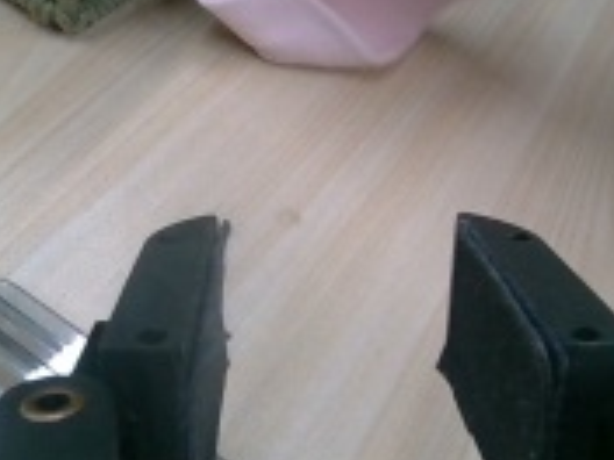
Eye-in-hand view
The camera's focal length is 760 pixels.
Which one is closer to the lens, the spot at pixel x=172, y=26 or the spot at pixel x=319, y=280, in this image?
Answer: the spot at pixel x=319, y=280
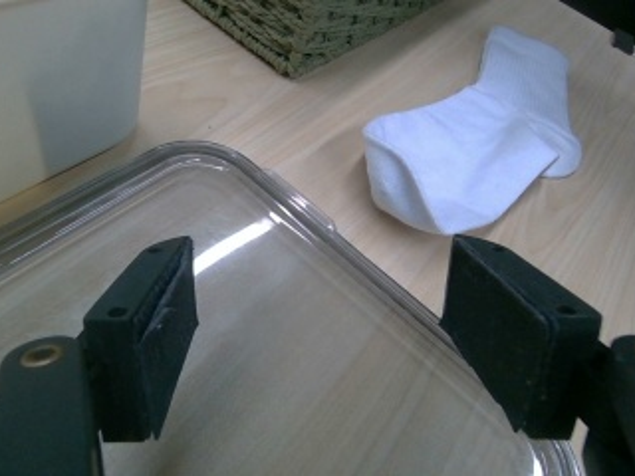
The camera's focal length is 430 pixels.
Which one is closer to the lens, the spot at pixel x=258, y=425 or the spot at pixel x=622, y=326, in this image?
Answer: the spot at pixel x=258, y=425
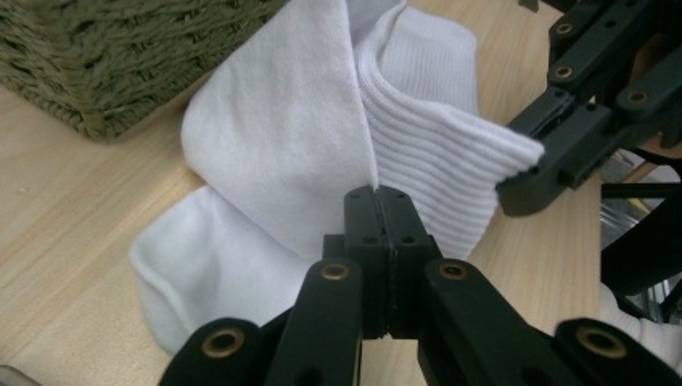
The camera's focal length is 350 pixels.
Which one is closer to the lens, the spot at pixel x=431, y=50 or the spot at pixel x=647, y=172, in this image?
Answer: the spot at pixel x=431, y=50
